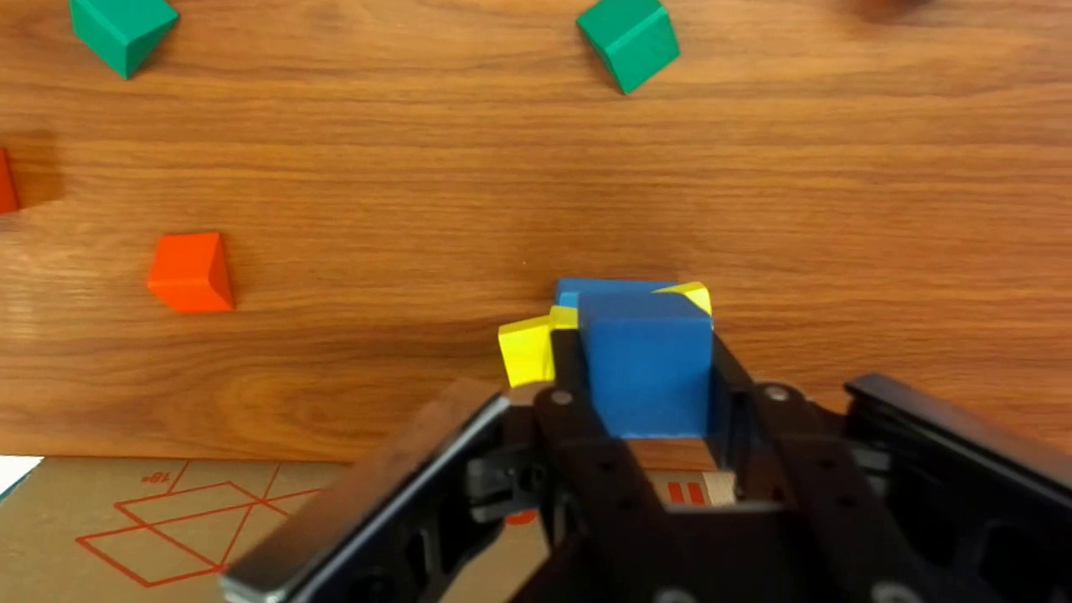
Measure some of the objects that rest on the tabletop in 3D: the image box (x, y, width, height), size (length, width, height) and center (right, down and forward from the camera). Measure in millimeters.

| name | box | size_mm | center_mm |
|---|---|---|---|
| orange cube | [147, 233, 87, 80] | [38, 32, 23] | [-165, -13, 298] |

